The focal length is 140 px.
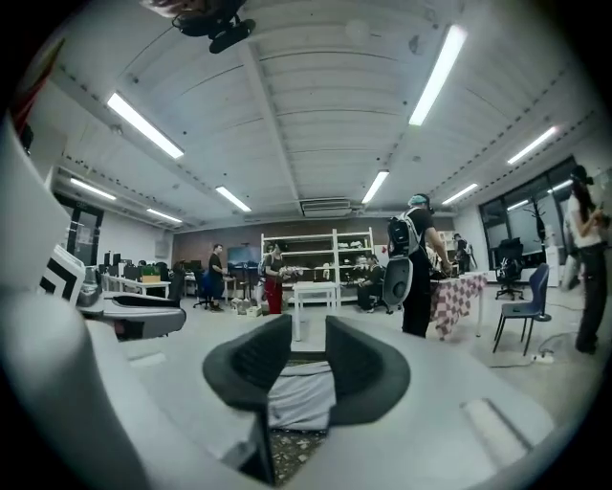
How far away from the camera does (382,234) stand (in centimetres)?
424.3

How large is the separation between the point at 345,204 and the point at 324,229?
3.360 ft

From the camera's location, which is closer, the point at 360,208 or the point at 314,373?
the point at 314,373

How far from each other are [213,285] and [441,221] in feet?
24.138

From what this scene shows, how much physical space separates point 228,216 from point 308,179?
10.738 feet

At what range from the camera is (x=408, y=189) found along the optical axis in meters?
3.315

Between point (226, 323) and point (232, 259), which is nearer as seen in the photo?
point (226, 323)

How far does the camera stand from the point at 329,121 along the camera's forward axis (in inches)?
63.57

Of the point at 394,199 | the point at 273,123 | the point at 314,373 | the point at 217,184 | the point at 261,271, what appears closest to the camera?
the point at 314,373

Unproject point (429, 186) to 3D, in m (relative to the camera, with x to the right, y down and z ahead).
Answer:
(3.258, -1.565, 2.999)

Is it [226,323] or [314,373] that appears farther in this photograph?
[226,323]

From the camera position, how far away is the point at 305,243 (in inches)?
172.62

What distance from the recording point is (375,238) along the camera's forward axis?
423.3 centimetres

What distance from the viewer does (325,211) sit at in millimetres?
3959

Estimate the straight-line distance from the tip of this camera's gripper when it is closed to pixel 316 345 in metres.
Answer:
2.055

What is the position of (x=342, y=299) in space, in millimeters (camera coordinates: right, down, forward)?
(940, 1464, 3670)

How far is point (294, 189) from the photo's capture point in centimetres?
309.2

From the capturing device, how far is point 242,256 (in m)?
4.238

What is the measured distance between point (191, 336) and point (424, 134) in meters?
4.808

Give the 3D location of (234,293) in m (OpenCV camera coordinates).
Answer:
(-2.319, 1.546, 4.150)

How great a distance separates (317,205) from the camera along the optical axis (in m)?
3.859

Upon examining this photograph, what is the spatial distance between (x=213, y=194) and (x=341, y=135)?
3.186 m

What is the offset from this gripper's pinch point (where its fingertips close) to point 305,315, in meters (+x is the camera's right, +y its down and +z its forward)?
(-0.043, 1.477, 2.818)

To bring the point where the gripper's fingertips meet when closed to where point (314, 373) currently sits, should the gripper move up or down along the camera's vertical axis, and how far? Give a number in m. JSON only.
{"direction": "down", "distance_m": 0.395}

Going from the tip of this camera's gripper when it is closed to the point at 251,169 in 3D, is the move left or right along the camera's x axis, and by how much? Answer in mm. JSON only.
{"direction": "left", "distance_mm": 1103}

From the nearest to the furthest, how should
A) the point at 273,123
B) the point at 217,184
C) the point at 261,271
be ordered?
the point at 273,123, the point at 261,271, the point at 217,184

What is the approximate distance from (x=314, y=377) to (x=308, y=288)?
5.142ft
